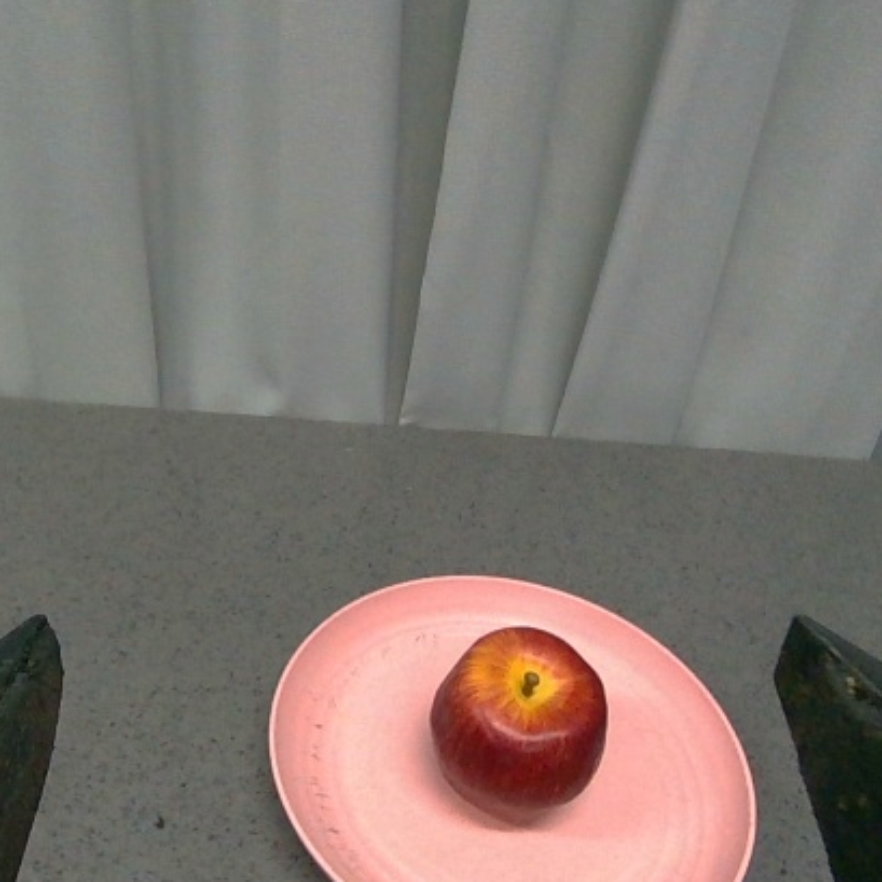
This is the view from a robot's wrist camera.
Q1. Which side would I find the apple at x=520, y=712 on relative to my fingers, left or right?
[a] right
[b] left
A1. [a] right

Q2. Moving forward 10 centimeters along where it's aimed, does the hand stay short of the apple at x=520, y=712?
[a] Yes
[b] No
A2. [a] Yes

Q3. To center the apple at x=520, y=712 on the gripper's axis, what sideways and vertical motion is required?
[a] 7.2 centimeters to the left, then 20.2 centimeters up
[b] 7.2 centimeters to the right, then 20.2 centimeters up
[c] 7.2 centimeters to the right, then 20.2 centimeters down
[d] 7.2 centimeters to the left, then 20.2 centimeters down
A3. [c] 7.2 centimeters to the right, then 20.2 centimeters down

